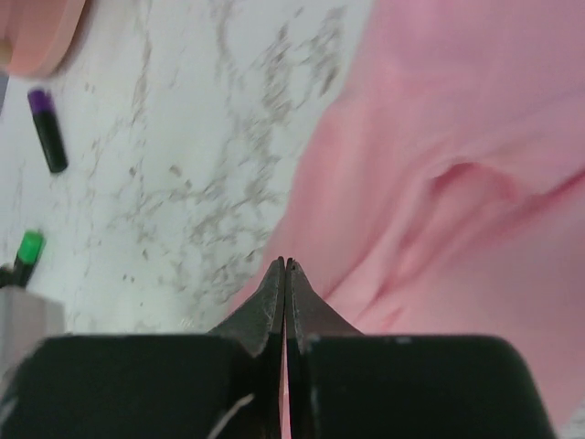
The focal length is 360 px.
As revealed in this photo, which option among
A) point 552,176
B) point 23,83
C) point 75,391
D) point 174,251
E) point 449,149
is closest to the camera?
point 75,391

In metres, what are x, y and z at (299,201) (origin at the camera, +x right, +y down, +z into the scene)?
(0.006, -0.013, 0.251)

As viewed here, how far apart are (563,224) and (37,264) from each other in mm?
547

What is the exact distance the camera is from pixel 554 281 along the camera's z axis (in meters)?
0.192

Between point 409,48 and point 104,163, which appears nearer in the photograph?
point 409,48

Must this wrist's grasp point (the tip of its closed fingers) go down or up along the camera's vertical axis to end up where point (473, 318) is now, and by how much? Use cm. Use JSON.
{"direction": "down", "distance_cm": 3.8}

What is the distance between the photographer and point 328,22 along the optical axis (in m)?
0.256

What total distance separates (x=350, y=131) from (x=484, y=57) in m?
0.086

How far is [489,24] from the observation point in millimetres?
204

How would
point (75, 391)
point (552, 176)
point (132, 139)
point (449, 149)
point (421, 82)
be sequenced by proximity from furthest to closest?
point (132, 139) > point (421, 82) > point (449, 149) > point (552, 176) > point (75, 391)

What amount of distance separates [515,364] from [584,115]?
0.196 meters

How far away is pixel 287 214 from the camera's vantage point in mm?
260

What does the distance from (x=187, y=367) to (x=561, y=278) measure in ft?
0.731

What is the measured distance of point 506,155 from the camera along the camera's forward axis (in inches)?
6.88

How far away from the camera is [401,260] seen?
0.232 meters

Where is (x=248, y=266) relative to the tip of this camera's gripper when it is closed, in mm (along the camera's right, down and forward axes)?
(-33, 17, 146)

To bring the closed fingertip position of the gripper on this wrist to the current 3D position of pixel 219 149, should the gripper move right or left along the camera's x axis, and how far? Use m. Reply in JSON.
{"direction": "left", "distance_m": 0.059}

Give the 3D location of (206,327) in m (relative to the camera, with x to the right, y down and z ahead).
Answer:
(-0.076, 0.096, 0.319)

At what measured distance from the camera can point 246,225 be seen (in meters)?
0.295

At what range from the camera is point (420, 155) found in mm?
209

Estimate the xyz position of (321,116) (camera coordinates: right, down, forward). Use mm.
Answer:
(22, -74, 254)

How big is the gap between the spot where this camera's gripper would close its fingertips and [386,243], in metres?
0.101

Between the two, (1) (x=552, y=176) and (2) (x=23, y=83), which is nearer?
(1) (x=552, y=176)

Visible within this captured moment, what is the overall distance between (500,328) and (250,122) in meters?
0.227

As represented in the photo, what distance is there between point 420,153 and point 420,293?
0.088 m

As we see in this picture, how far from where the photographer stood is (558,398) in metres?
0.195
